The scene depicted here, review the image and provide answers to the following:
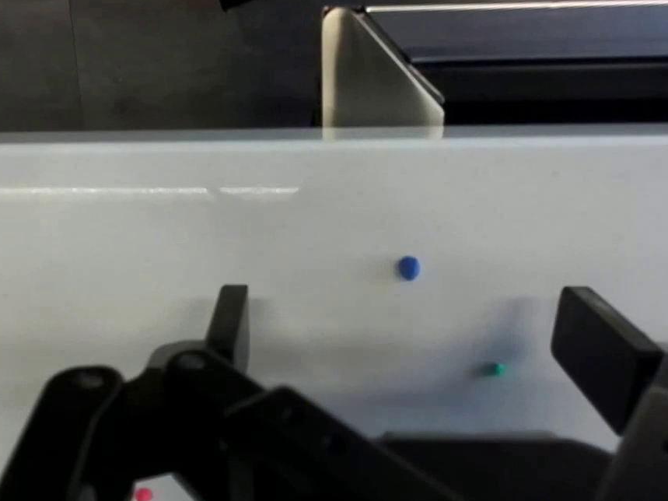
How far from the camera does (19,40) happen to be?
0.904 meters

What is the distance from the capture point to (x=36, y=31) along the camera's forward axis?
2.957 feet

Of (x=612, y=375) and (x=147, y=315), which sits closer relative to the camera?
(x=612, y=375)

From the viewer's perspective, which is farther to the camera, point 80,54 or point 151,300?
point 80,54

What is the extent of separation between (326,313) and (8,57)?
0.968 metres

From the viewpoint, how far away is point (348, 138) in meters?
0.170

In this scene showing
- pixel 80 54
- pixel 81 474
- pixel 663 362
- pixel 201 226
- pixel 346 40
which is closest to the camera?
pixel 81 474

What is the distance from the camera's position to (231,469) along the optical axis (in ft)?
0.316

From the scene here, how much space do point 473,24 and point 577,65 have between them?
41 millimetres

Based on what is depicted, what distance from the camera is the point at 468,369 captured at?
0.604 ft

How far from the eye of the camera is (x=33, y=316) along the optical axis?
0.574 feet

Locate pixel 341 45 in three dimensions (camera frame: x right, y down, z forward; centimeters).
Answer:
(0.2, -7.1, 19.8)

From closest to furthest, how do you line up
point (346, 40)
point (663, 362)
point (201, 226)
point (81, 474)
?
1. point (81, 474)
2. point (663, 362)
3. point (201, 226)
4. point (346, 40)

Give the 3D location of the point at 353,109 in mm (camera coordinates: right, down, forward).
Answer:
(7, -50, 204)

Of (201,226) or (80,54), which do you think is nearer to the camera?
(201,226)

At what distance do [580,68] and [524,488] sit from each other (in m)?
0.175

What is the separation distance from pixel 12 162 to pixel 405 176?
0.115m

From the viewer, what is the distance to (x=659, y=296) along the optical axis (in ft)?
0.590

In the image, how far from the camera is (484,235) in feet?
0.567

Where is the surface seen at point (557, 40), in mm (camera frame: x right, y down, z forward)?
(80, -76, 213)

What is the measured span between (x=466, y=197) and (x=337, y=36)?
74mm

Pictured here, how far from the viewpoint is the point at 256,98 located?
3.076 ft

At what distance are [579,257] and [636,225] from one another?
0.058 ft
